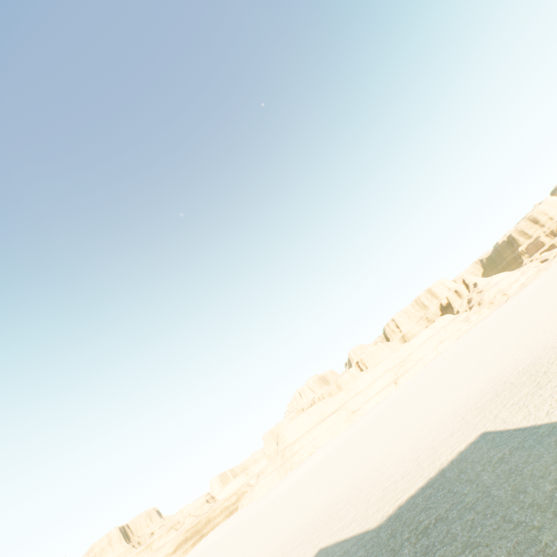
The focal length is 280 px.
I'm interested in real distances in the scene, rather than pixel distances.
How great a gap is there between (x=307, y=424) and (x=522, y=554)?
78.5 meters

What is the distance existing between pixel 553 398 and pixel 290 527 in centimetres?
2191

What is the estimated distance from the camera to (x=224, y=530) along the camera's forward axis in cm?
5922

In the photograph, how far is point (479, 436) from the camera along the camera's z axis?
13.1m

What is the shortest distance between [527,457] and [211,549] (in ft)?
193

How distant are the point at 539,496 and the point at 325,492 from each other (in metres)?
22.9

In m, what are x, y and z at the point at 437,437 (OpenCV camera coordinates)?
(9.88, 9.88, 17.33)

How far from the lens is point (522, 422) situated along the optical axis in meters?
11.5

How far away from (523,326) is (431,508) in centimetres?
2867

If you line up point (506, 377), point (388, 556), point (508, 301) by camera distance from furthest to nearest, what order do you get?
point (508, 301) > point (506, 377) > point (388, 556)

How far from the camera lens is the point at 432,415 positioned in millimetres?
23031

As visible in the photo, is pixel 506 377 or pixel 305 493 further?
pixel 305 493

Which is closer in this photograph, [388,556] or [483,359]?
[388,556]

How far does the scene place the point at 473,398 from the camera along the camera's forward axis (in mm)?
19328

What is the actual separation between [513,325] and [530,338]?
1620 centimetres

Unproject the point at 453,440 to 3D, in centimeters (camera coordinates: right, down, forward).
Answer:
(939, 869, 1491)

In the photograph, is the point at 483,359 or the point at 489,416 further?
the point at 483,359

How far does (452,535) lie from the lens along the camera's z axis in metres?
8.30

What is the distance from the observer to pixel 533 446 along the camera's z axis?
9.50 metres

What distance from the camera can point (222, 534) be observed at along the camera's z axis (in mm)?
56250

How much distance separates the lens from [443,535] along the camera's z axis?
339 inches

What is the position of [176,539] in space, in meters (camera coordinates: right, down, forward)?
(-25.73, 65.57, 70.06)

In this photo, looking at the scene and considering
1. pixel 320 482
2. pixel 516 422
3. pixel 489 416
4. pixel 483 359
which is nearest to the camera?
pixel 516 422
